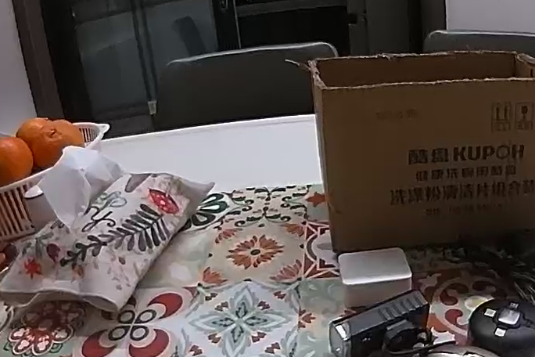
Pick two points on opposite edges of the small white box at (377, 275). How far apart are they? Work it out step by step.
True span: about 5.4 cm
Opposite edges: (341, 282), (410, 270)
Span in pixels = sqrt((410 - 341)^2 + (282 - 270)^2) = 70 px
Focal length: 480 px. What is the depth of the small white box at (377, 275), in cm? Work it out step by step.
Distance from the camera = focal length * true span / span in pixels = 480 * 5.4 / 70 = 37.0 cm
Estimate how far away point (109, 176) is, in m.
0.45
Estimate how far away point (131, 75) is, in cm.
167.9
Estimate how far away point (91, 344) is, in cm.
35.3
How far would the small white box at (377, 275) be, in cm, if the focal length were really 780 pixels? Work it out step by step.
Distance from the camera = focal length * true span / span in pixels = 780 * 5.4 / 70 = 60.2 cm
